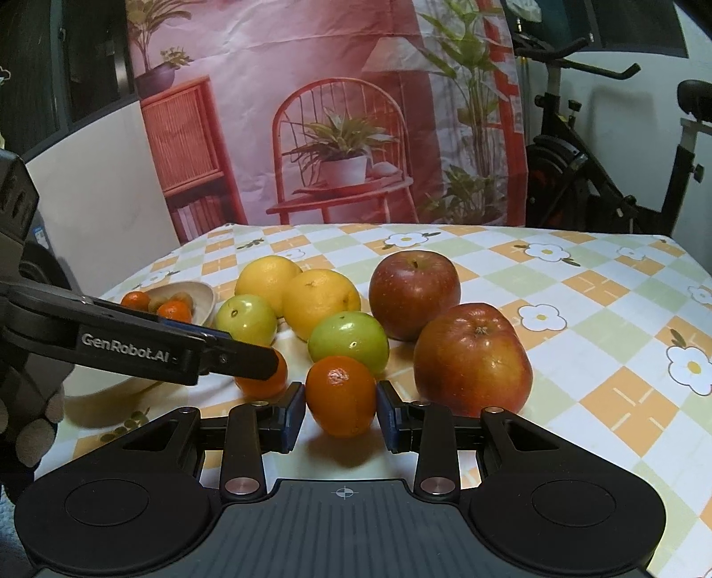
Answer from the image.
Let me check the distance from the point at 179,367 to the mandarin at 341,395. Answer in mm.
67 millimeters
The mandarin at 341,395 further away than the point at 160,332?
yes
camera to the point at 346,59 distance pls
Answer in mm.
751 millimeters
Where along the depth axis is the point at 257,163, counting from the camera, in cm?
84.0 centimeters
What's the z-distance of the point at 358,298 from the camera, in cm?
23.2 centimeters
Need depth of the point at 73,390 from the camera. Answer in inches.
8.9 inches
